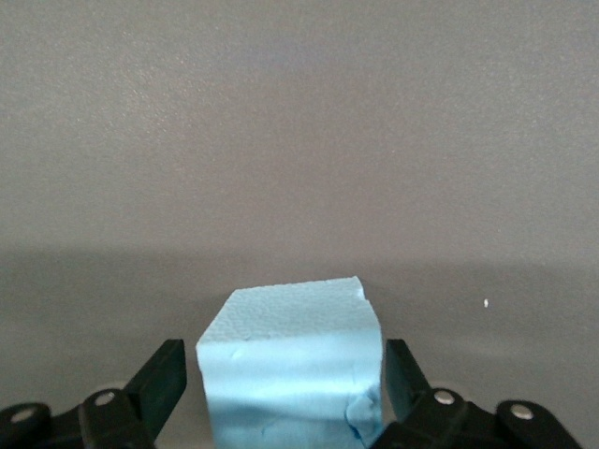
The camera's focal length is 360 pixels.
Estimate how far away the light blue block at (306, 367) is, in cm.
11.5
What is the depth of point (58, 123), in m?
0.159
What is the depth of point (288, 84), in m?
0.156
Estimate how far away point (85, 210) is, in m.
0.163
